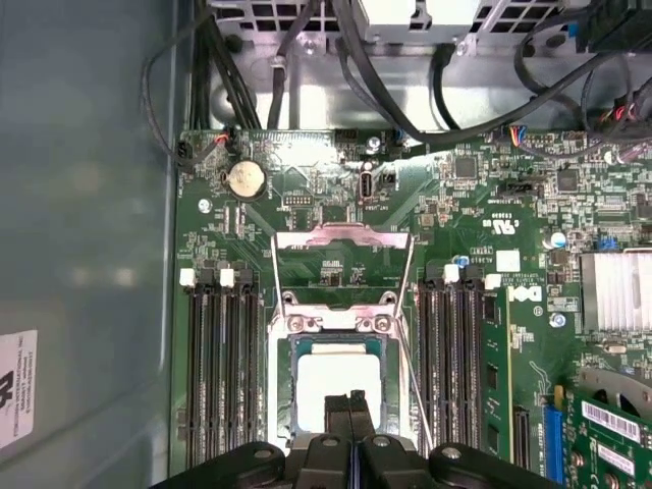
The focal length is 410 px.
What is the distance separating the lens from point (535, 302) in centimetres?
22.2

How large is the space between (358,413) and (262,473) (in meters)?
0.049

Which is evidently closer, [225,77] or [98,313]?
[98,313]

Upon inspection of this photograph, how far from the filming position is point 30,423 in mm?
116

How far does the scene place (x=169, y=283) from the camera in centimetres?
21.8

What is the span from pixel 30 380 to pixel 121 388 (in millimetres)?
57

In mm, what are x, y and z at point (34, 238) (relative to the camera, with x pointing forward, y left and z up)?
(117, 85, 3)

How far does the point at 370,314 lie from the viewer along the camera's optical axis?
218mm

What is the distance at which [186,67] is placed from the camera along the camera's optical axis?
24.5 centimetres

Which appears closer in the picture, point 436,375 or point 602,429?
point 602,429

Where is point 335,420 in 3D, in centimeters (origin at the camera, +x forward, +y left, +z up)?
(13.4, -0.4, -5.7)

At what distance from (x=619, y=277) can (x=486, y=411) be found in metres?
0.101

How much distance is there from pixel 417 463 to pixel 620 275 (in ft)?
0.595

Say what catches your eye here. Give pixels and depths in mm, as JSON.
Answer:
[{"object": "cpu cover", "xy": [342, 233], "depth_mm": 224}]

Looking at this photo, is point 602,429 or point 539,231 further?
point 539,231

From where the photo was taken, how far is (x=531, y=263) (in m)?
0.224

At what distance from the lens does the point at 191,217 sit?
0.225 meters

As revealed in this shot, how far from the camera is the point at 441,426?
0.703ft
